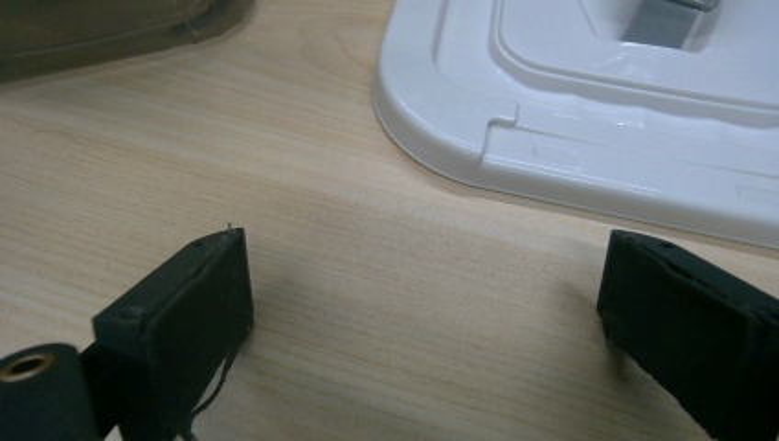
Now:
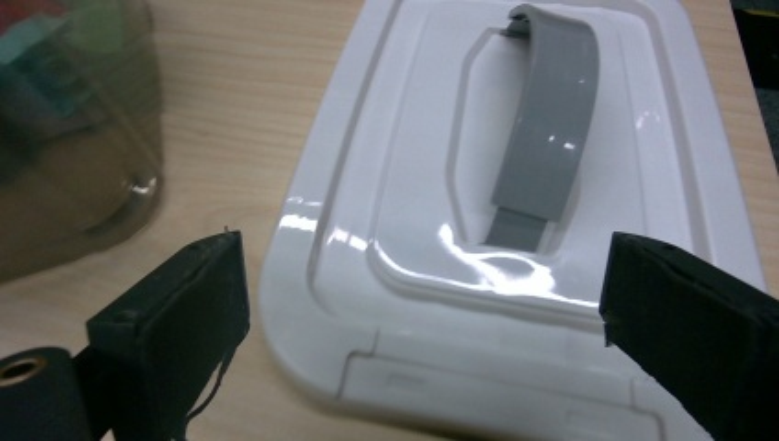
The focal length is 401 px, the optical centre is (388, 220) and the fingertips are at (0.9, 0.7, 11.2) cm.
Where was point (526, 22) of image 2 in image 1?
out of view
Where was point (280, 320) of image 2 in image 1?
[407, 85]
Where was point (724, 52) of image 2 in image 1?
out of view
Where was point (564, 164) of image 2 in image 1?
out of view
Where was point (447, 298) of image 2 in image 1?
[582, 85]
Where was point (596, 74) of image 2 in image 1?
out of view
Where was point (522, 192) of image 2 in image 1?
out of view
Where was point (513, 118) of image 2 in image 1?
out of view
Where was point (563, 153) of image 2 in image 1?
out of view
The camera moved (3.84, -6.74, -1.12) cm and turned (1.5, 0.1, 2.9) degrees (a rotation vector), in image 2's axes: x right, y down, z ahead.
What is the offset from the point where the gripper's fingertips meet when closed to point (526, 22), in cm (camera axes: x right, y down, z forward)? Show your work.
Match in image 1: out of view, so can't triangulate
Estimated depth ≈ 19.9 cm
Right of the camera = (x − centre x) × depth / focal length = (526 − 388) × 19.9 / 401 = 6.8 cm
Down from the camera = (y − centre y) × depth / focal length = (22 − 220) × 19.9 / 401 = -9.8 cm
Offset = (right, down, depth) − fingertips = (6.8, -9.8, 19.9) − (0.9, 0.7, 11.2) = (5.9, -10.5, 8.7) cm
Would the fingertips close on that exact spot? no
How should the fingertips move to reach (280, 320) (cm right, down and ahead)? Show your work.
Match in image 1: (407, 85)
Lens distortion: small
Corrected for the turn = (407, 85) rotated by (-1.5, -0.1, -2.9) degrees = (400, 96)
Disparity in y = 96 − 320 = -224 px
Pixels from centre = 96 − 220 = -124 px
Depth = (focal length × move down − pixels from centre × move ahead) / disparity = (401 × (-6.74) − (-124) × (-1.12)) / (-224) = (-2702.74 − 138.88) / (-224) = -2841.62 / (-224) = 12.7 cm
Right of the camera = (x − centre x) × depth / focal length = (280 − 388) × 12.7 / 401 = -3.4 cm
Down from the camera = (y − centre y) × depth / focal length = (320 − 220) × 12.7 / 401 = 3.2 cm
Offset = (right, down, depth) − fingertips = (-3.4, 3.2, 12.7) − (0.9, 0.7, 11.2) = (-4.3, 2.5, 1.5) cm
Would the fingertips close on that exact spot? no
